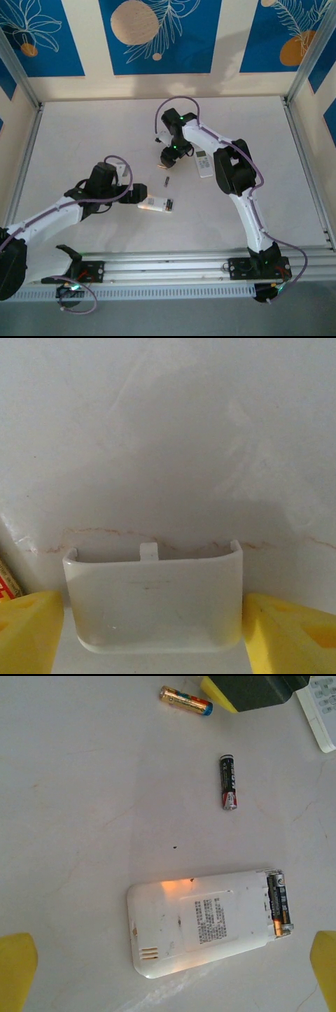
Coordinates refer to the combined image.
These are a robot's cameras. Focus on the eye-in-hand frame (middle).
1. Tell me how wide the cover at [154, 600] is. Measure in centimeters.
3.2
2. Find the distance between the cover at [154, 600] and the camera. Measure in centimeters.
7.6
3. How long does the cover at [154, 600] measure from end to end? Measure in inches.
2.0
